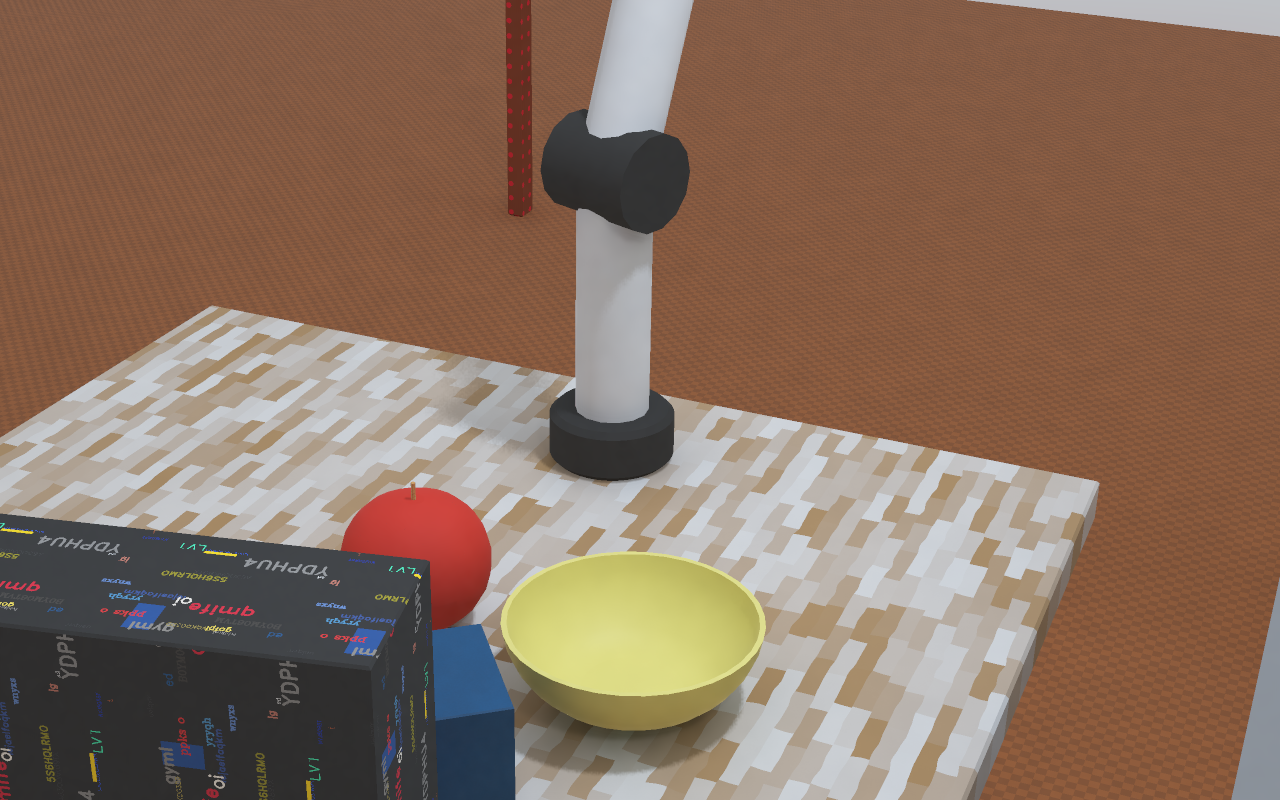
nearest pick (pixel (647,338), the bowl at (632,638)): The bowl at (632,638)
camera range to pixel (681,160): 45.4in
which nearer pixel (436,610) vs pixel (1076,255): Pixel (436,610)
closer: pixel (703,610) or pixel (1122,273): Pixel (703,610)
